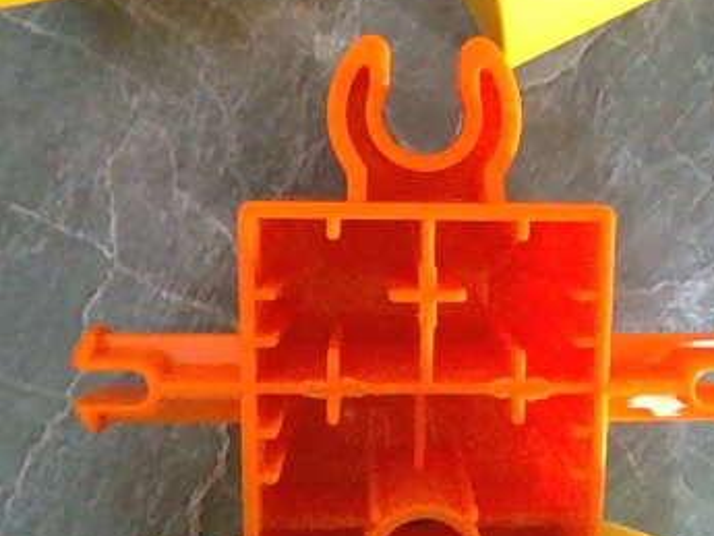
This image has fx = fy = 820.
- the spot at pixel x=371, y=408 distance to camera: 0.079 meters
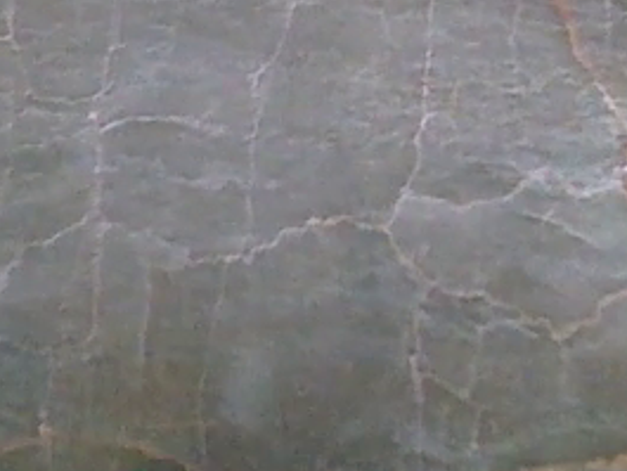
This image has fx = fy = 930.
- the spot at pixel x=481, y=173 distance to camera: 0.123 meters
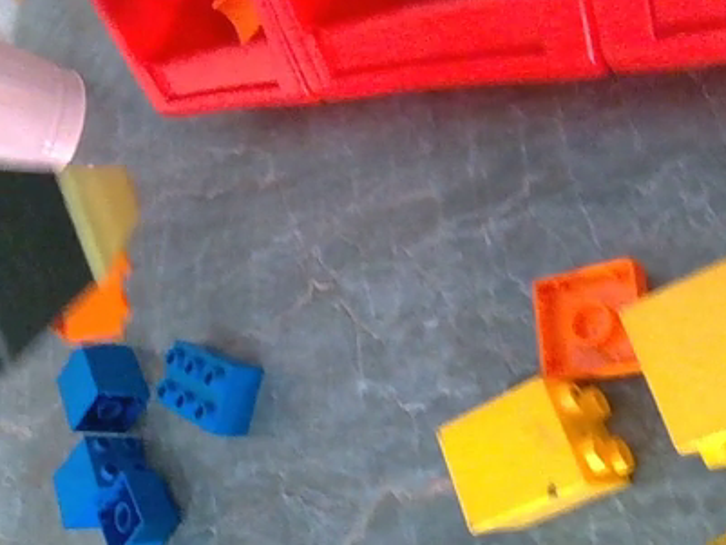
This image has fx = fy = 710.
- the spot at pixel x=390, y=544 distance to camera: 0.254 meters
